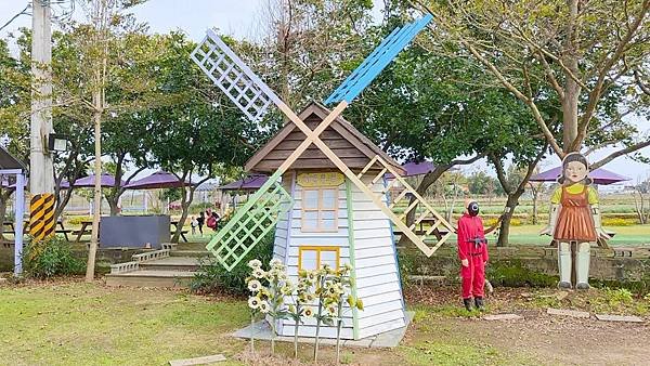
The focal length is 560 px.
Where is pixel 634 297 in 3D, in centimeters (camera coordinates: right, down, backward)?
(448, 165, -807)

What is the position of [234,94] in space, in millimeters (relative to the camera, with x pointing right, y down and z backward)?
(-1604, -1566, -9883)

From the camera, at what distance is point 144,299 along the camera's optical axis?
8.40 metres

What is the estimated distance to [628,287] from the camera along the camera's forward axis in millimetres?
8328

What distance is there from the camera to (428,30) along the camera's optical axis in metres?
8.36

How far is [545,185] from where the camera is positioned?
28656 mm

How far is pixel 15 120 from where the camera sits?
32.0ft

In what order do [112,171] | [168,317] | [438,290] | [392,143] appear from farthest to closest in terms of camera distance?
[112,171], [392,143], [438,290], [168,317]

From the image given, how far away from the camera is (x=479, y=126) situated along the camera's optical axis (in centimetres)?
950

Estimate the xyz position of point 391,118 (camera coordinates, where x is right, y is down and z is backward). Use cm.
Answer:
(120, -116, -1005)

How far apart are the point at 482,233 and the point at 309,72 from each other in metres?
4.03

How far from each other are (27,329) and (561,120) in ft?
31.6

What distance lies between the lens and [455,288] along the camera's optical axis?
8727 millimetres

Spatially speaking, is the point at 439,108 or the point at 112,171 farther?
the point at 112,171

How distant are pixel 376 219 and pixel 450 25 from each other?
9.13 feet

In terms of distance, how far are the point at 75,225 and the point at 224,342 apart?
21.1m

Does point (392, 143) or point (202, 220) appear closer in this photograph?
point (392, 143)

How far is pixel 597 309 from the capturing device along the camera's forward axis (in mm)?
7293

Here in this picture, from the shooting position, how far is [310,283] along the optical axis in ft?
16.6

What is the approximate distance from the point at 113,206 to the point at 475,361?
12547mm

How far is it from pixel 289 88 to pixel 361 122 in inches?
74.5

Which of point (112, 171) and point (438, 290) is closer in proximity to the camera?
point (438, 290)

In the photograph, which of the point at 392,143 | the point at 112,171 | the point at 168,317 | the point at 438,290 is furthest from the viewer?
the point at 112,171
